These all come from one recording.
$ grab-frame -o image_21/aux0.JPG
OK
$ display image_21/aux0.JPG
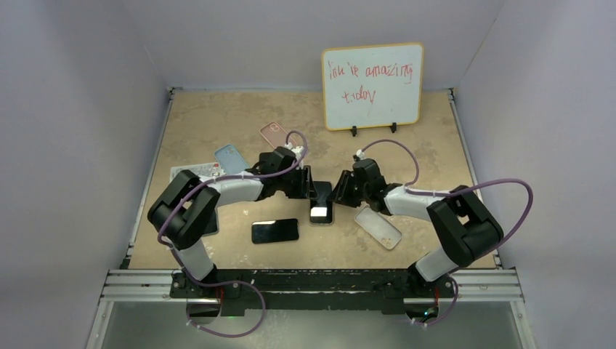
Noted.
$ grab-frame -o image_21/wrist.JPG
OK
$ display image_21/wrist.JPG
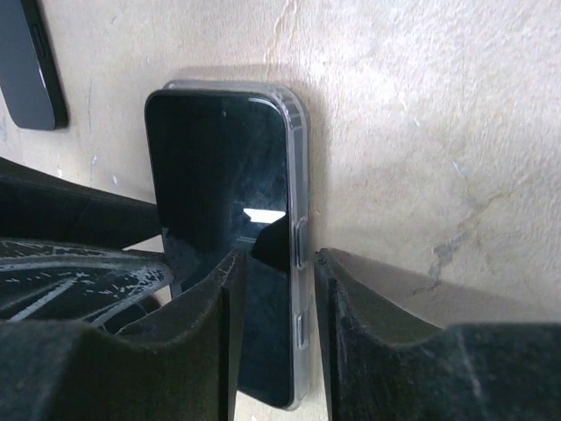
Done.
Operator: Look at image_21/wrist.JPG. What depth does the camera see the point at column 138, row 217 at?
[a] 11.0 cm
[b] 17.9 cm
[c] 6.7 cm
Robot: b
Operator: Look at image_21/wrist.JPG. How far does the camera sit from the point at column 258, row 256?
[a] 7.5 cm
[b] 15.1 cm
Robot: b
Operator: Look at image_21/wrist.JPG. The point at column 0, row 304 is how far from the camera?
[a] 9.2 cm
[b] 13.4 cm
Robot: b
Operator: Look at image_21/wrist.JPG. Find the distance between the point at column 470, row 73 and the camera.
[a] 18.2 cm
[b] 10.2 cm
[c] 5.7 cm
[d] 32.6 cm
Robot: b
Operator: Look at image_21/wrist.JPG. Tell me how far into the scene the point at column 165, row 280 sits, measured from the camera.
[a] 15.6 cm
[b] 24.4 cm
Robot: a
